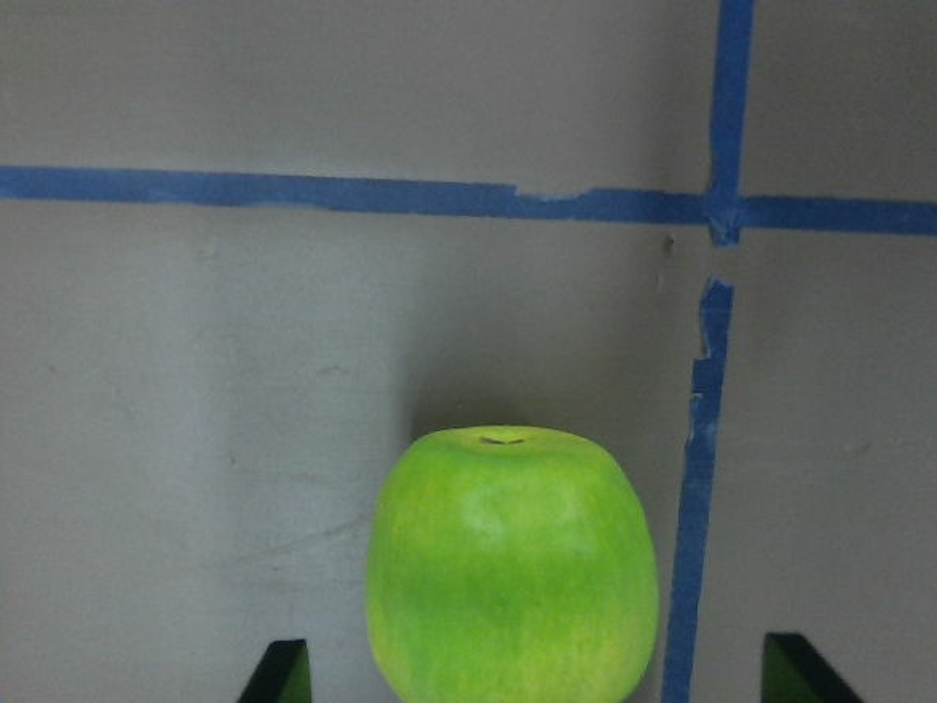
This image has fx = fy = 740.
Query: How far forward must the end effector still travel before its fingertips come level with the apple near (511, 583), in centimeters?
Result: Looks like 1.7 centimeters.
